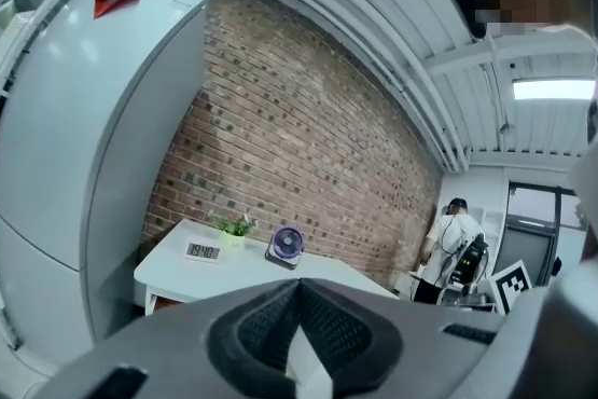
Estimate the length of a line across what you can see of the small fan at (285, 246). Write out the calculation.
Physical size ≈ 14.9 cm
Opposite edges: (272, 239), (301, 254)
Size in pixels = sqrt((301 - 272)^2 + (254 - 239)^2) = 33 px
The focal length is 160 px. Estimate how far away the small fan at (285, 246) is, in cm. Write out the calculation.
Distance from the camera = focal length * physical size / size in pixels = 160 * 14.9 / 33 = 72.2 cm
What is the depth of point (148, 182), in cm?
57.2
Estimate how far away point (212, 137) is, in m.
0.805
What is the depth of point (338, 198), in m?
1.246
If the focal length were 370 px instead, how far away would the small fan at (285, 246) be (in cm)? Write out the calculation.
Distance from the camera = focal length * physical size / size in pixels = 370 * 14.9 / 33 = 167.1 cm
